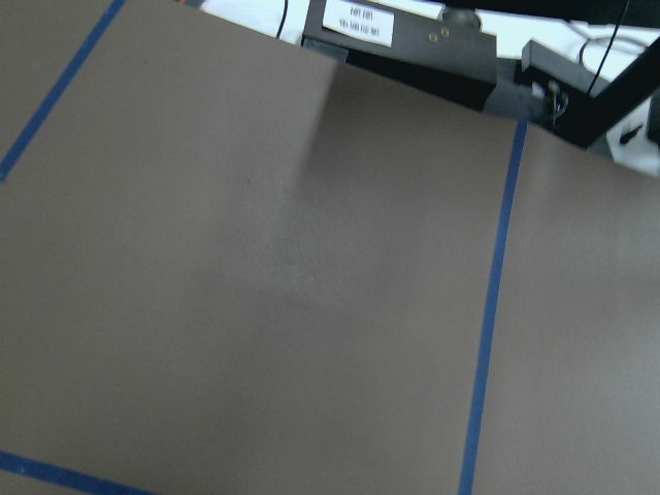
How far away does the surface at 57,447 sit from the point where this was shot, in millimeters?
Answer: 304
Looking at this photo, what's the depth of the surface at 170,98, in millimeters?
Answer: 417
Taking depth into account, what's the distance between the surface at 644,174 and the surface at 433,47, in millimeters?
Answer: 269
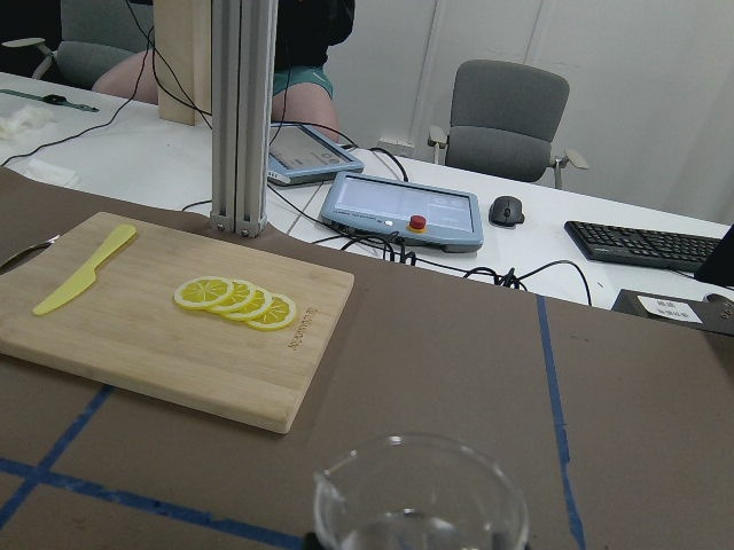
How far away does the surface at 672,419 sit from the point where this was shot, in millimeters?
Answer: 529
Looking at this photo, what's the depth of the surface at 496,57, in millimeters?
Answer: 2320
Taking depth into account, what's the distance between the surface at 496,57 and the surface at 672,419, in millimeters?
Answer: 2112
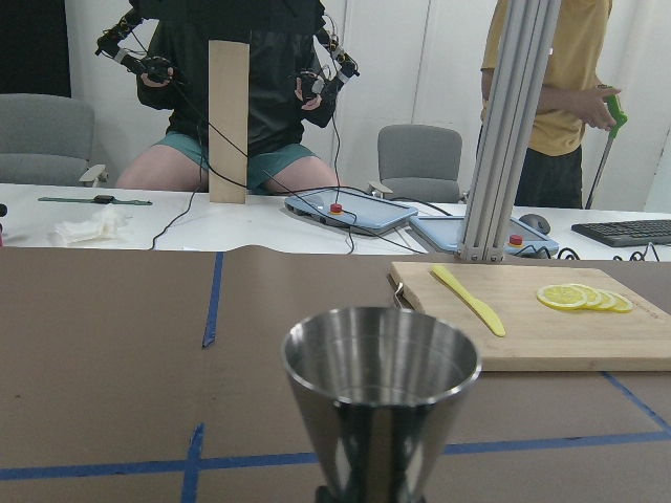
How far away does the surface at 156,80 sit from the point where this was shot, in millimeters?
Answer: 1284
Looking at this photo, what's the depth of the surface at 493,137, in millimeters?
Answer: 684
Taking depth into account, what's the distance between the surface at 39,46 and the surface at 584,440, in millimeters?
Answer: 2436
